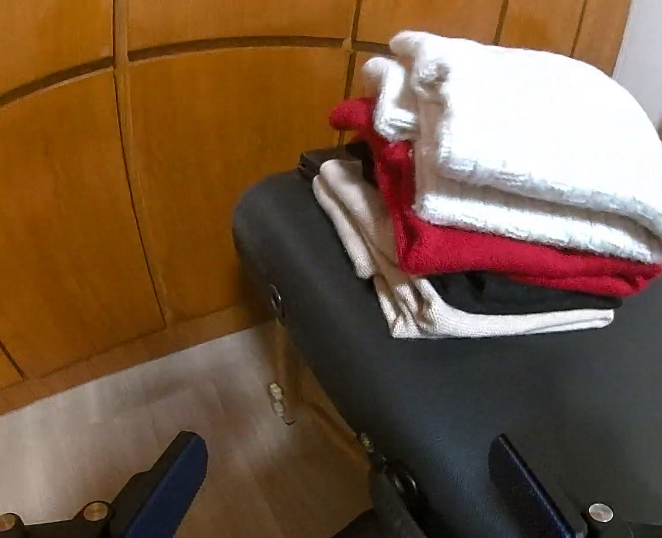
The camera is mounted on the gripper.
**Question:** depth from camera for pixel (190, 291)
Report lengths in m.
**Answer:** 0.792m.

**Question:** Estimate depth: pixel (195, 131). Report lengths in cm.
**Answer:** The camera is 59.0cm from pixel (195, 131).

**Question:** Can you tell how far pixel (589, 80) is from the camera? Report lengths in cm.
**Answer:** The camera is 22.1cm from pixel (589, 80).

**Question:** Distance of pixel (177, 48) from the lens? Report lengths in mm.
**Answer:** Estimated at 484mm.

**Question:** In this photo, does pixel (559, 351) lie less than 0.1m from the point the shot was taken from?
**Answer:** no

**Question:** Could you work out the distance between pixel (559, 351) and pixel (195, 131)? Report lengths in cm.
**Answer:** About 62.6cm apart.

